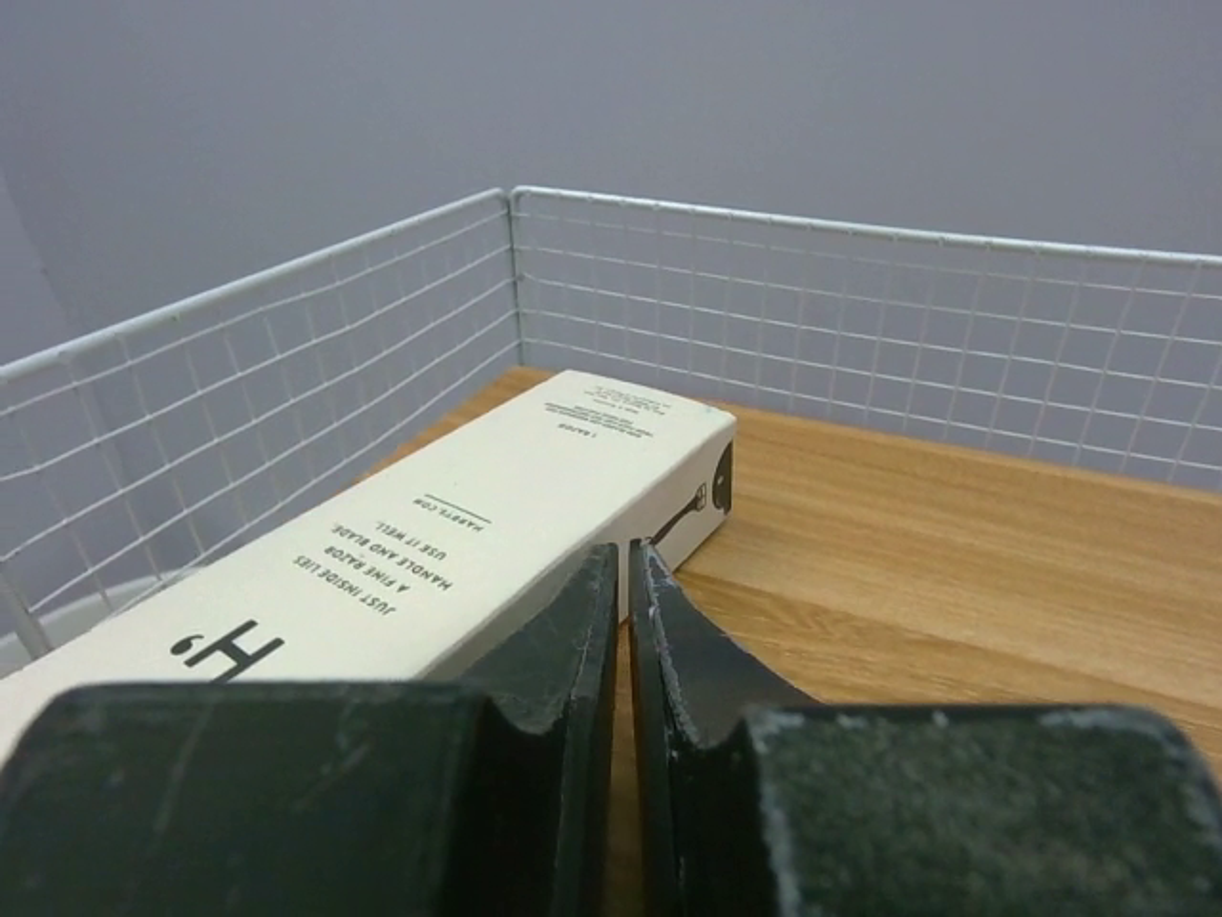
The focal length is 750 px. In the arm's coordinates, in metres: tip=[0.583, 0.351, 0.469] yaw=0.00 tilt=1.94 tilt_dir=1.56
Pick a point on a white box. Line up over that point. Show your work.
White box: pixel (478, 516)
Where the gripper would land: (619, 560)
Error right in the image ≈ -0.027 m
Error up in the image ≈ 0.002 m
Image right, in the arm's axes = (cos(yaw), sin(yaw)) = (cos(0.00), sin(0.00)) = (1.000, 0.000)
Image up, in the arm's axes = (-sin(yaw), cos(yaw)) = (0.000, 1.000)
Move = error right · image right + error up · image up = -0.027 · (1.000, 0.000) + 0.002 · (0.000, 1.000) = (-0.027, 0.002) m
Target = tip + move = (0.583, 0.351) + (-0.027, 0.002) = (0.556, 0.353) m
Distance to move = √((-0.027)² + 0.002²) = 0.027 m
Lined up already (within 0.02 m)? 0.027 ≥ 0.02, so no
